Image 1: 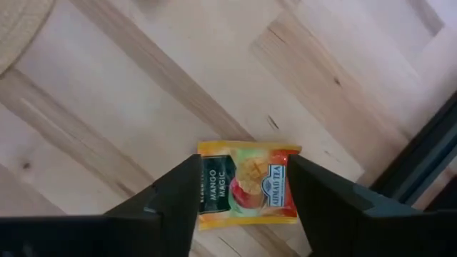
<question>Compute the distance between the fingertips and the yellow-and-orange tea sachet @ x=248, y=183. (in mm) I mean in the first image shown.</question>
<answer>approx 61 mm</answer>
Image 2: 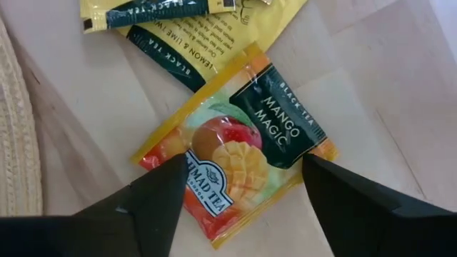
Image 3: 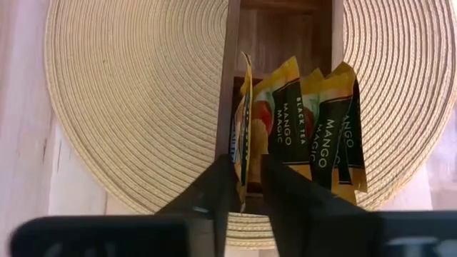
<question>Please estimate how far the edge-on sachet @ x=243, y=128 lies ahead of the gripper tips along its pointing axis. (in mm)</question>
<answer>11 mm or so.</answer>
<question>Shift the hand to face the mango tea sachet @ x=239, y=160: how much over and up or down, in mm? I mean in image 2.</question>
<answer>Jog 6 mm left and 12 mm up.</answer>
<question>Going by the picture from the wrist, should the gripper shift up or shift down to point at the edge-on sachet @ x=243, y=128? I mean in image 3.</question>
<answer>Go up.</answer>
